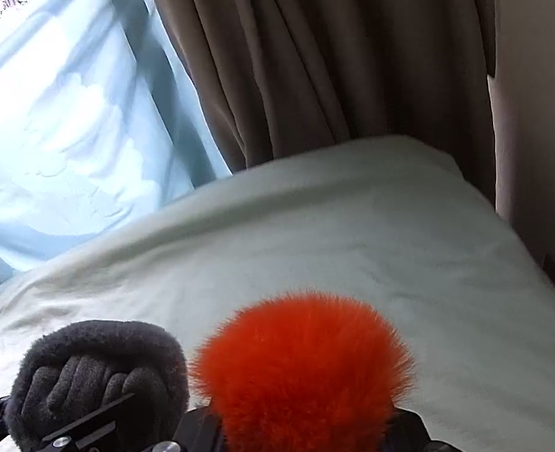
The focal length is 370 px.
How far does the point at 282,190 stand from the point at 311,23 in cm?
30.6

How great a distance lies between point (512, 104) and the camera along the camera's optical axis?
512 mm

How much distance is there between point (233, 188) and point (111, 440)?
0.49m

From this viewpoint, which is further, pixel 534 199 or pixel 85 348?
pixel 534 199

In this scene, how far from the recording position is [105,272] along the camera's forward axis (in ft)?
1.86

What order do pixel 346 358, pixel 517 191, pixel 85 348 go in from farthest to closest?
pixel 517 191 > pixel 85 348 > pixel 346 358

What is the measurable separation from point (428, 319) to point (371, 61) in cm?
48.0

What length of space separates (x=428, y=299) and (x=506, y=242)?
12.0 centimetres

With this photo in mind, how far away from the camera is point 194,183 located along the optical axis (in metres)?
0.92

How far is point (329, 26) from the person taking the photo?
22.44 inches

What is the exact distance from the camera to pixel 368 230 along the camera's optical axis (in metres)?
0.45

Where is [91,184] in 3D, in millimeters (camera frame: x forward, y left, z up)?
(918, 502, 127)

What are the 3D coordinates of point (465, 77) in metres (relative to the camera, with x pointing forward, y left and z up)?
(0.557, -0.319, 0.272)

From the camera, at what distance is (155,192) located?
36.93 inches

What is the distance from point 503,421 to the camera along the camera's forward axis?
21.4cm

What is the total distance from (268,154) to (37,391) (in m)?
0.57

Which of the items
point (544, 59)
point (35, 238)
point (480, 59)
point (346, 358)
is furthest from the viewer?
point (35, 238)

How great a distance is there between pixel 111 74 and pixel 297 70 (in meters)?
0.46

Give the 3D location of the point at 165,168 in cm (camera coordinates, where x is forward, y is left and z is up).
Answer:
(90.2, 28.1, 14.8)

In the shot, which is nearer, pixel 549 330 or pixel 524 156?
pixel 549 330

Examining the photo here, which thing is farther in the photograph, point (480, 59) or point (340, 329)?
point (480, 59)

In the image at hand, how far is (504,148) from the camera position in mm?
578

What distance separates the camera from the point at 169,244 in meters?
0.56
